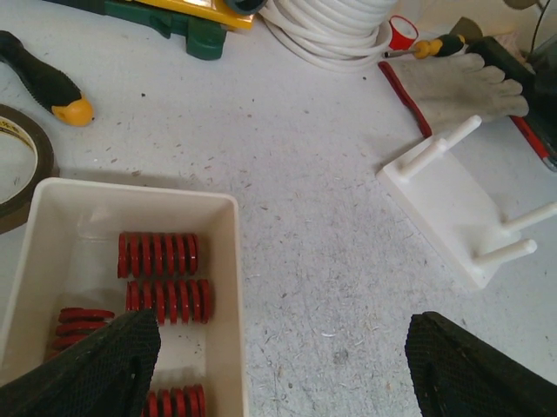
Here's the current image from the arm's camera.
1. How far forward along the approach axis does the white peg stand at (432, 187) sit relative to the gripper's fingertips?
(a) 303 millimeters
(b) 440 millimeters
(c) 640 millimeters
a
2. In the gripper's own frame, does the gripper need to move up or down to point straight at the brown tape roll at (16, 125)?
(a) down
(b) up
b
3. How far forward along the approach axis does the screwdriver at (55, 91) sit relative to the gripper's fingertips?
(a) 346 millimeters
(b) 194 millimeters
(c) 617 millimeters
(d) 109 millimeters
b
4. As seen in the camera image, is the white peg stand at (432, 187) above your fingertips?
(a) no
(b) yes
b
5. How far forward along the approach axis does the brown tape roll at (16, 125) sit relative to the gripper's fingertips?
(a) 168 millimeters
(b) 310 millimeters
a
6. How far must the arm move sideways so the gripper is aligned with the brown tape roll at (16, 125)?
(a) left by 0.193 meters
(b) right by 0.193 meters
a
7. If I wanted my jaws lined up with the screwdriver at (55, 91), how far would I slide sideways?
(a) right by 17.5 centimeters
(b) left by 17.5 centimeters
b
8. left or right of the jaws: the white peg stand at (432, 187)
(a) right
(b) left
a
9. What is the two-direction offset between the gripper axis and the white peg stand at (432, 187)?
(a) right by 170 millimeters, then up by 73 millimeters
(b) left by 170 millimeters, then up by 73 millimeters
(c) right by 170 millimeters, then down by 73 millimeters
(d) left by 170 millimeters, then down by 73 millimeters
c
